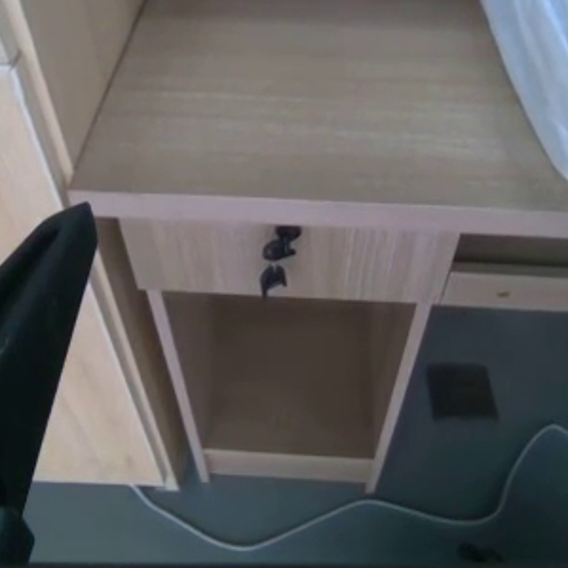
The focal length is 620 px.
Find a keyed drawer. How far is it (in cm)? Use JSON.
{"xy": [367, 265], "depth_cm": 52.1}
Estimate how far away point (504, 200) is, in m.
0.456
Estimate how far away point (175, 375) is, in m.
0.697
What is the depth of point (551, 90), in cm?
45.4
